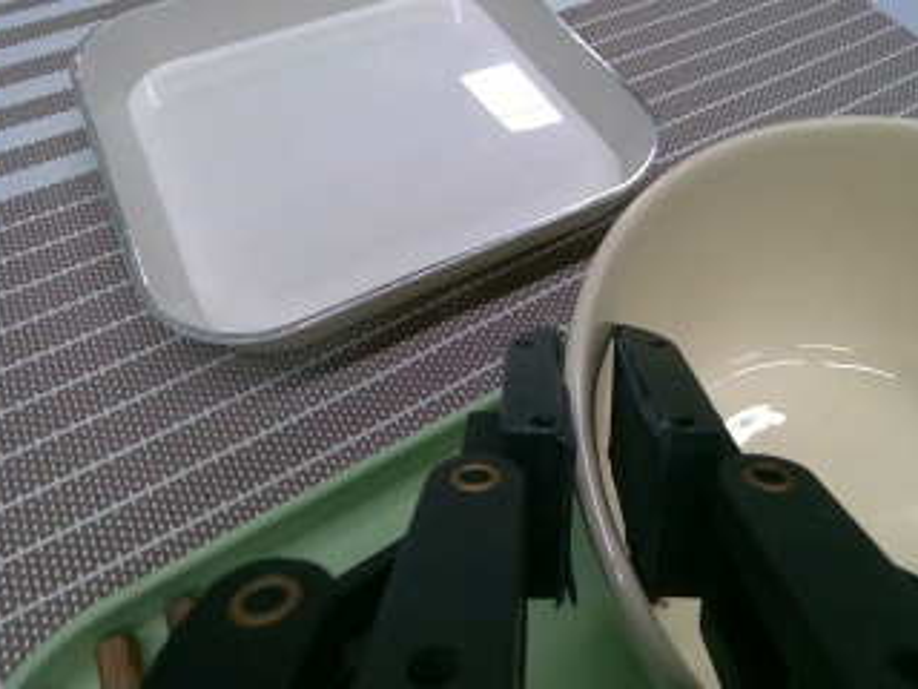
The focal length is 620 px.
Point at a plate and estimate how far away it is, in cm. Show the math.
Pixel: (351, 144)
Endpoints: (119, 208), (596, 59)
Apparent size = √((596 - 119)² + (208 - 59)²) = 500 px
Actual size ≈ 15.1 cm
Depth = focal length × actual size / apparent size = 620 × 15.1 / 500 = 18.7 cm
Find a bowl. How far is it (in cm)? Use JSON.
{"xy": [873, 265], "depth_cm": 12.5}
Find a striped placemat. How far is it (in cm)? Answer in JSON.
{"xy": [113, 437], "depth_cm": 14.7}
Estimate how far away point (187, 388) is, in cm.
15.5
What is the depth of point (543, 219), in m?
0.168
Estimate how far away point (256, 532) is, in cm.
12.7
